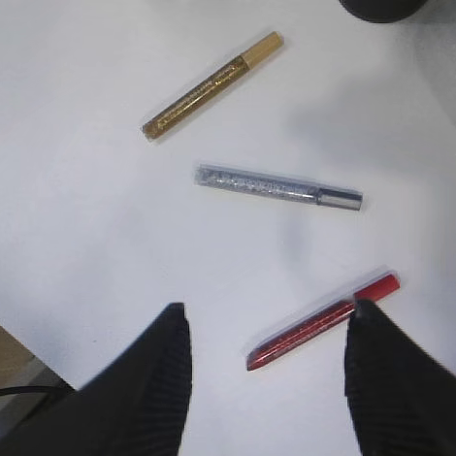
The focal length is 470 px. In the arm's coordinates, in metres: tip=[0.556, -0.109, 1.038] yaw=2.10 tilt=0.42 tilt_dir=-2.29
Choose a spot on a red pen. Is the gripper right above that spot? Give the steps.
Red pen: pixel (325, 319)
Going straight down, the gripper lands at: (304, 236)
Gap right in the picture ≈ 0.016 m
Gap up in the picture ≈ -0.060 m
Picture right, in the arm's axes = (cos(yaw), sin(yaw)) = (cos(2.10), sin(2.10)) = (-0.505, 0.863)
Picture up, in the arm's axes = (-sin(yaw), cos(yaw)) = (-0.863, -0.505)
Move = gap right × picture right + gap up × picture up = 0.016 × (-0.505, 0.863) + (-0.060) × (-0.863, -0.505) = (0.044, 0.044) m
New position = tip + move = (0.556, -0.109) + (0.044, 0.044) = (0.600, -0.065) m
Distance to move = √(0.044² + 0.044²) = 0.062 m
Lined up (within 0.02 m)? 0.062 ≥ 0.02, so no
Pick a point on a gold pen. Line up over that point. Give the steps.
Gold pen: pixel (235, 68)
Going straight down, the gripper lands at: (304, 236)
Gap right in the picture ≈ -0.053 m
Gap up in the picture ≈ 0.131 m
Picture right, in the arm's axes = (cos(yaw), sin(yaw)) = (cos(2.10), sin(2.10)) = (-0.505, 0.863)
Picture up, in the arm's axes = (-sin(yaw), cos(yaw)) = (-0.863, -0.505)
Move = gap right × picture right + gap up × picture up = -0.053 × (-0.505, 0.863) + 0.131 × (-0.863, -0.505) = (-0.086, -0.112) m
New position = tip + move = (0.556, -0.109) + (-0.086, -0.112) = (0.470, -0.221) m
Distance to move = √((-0.086)² + (-0.112)²) = 0.141 m
Lined up already (within 0.02 m)? 0.141 ≥ 0.02, so no
